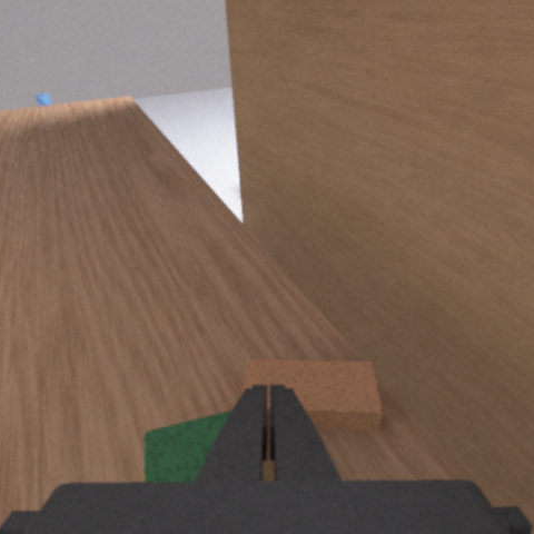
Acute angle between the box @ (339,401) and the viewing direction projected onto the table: 85°
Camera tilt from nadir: 55°
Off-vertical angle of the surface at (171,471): 90°
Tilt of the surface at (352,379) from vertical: 90°
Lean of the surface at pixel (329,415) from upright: 3°
